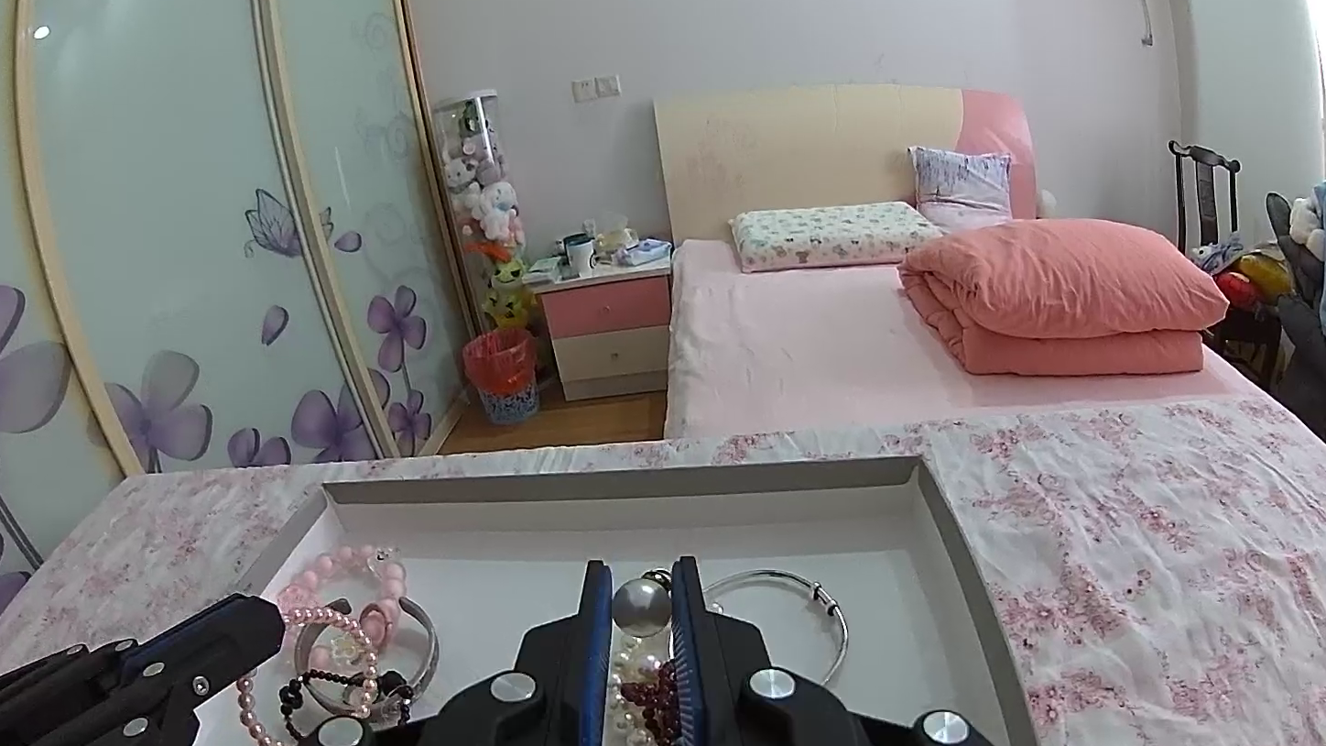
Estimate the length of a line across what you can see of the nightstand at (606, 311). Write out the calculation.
True size ≈ 46.4 cm
Edges: (599, 266), (619, 394)
Size in the image = √((619 - 599)² + (394 - 266)²) = 130 px
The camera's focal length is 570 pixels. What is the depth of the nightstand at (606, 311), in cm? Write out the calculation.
Depth = focal length × true size / size in the image = 570 × 46.4 / 130 = 203.4 cm
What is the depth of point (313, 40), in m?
1.172
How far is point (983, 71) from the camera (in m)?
1.580
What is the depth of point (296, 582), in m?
0.260
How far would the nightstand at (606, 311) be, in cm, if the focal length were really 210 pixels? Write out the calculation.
Depth = focal length × true size / size in the image = 210 × 46.4 / 130 = 75.0 cm
